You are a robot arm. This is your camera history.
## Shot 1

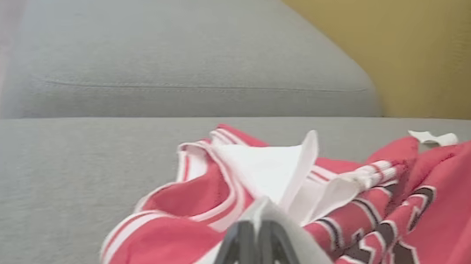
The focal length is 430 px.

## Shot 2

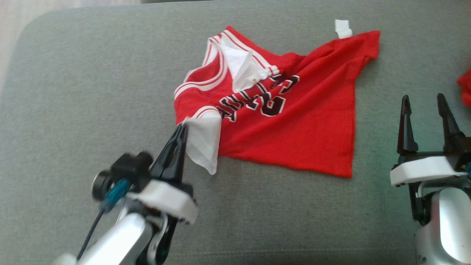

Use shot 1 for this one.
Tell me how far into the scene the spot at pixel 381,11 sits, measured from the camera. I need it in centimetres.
77.3 centimeters
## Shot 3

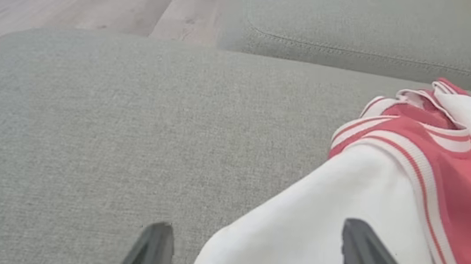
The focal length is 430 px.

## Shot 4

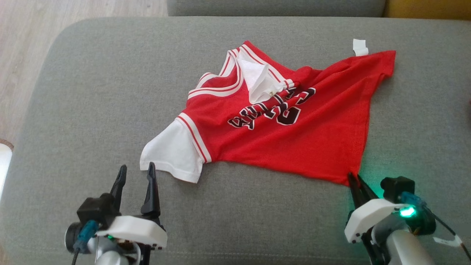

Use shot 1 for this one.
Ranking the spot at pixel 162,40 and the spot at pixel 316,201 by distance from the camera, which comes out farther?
The spot at pixel 162,40
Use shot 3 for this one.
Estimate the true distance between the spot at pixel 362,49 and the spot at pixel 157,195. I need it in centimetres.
45.7 centimeters
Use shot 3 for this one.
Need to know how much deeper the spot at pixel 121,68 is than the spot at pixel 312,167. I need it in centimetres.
10.3 centimeters
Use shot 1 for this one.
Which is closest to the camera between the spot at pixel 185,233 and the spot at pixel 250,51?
The spot at pixel 185,233
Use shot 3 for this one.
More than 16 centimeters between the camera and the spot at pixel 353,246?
No
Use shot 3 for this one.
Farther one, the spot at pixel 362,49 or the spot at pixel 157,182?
The spot at pixel 362,49
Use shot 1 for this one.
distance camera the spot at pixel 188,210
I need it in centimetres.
26.7 centimeters
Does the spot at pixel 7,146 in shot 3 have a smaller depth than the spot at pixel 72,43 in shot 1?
Yes
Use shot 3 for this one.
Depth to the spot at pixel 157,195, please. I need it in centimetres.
23.1 centimeters
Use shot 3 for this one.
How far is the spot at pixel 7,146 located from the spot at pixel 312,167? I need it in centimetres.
18.4 centimeters
